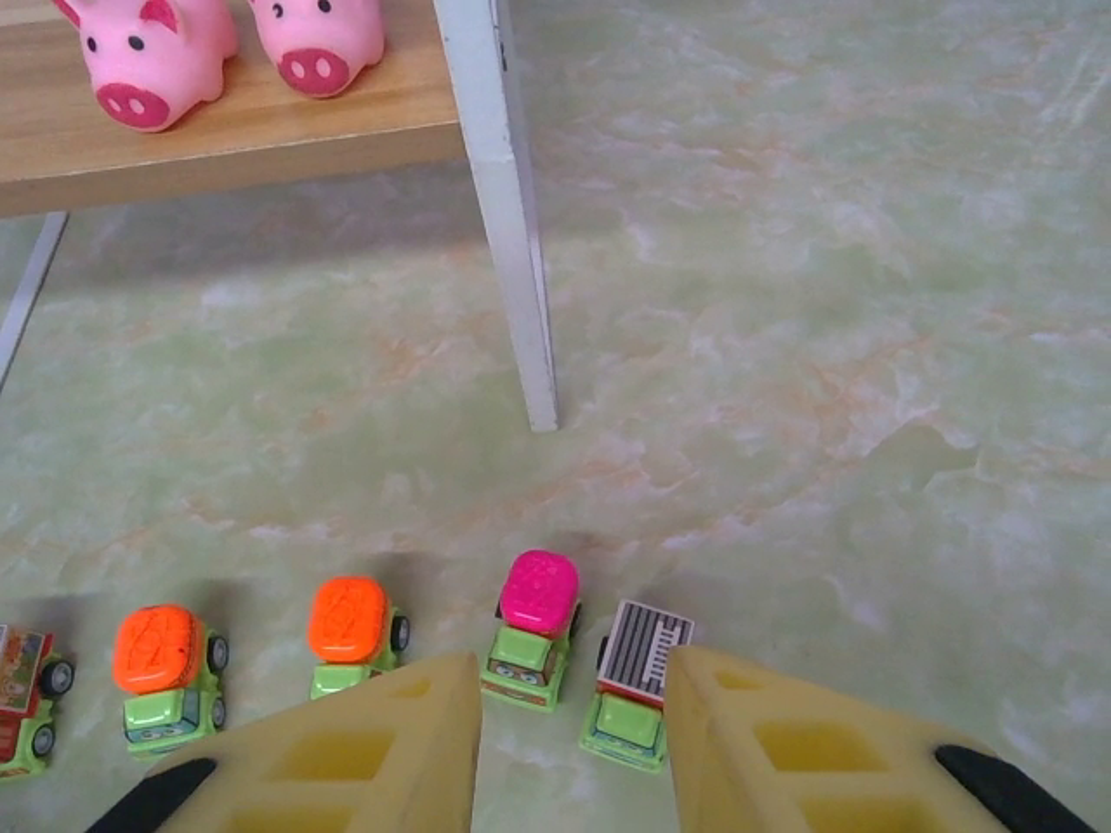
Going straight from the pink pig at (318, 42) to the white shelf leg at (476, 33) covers 4.5 cm.
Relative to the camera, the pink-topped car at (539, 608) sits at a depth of 23.5 cm.
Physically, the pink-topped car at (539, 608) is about 5.5 cm in length.
